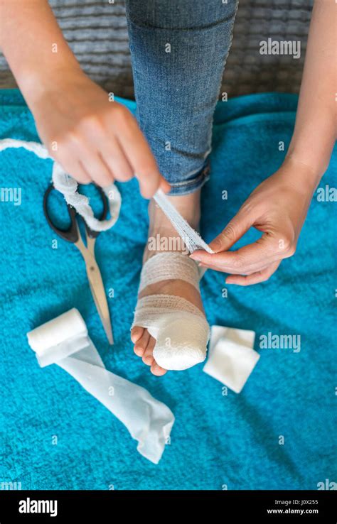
How long would the bandage roll at (103, 383) be if I held it up to a ruler (centimeters)? Just the number.
Answer:
17.9
What does the scissors measure lengthwise (centimeters)? Just the number.
Answer:
18.1
camera to the scissors distance pls
Give it in centimeters. Just the number.
Answer:
75.0
